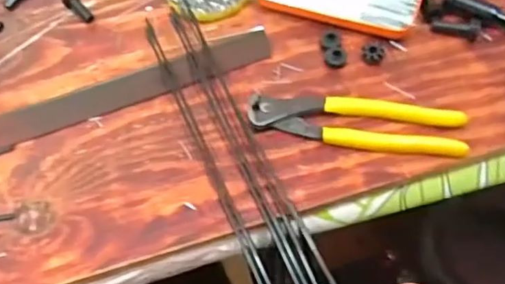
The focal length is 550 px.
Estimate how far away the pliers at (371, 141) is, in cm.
43.2
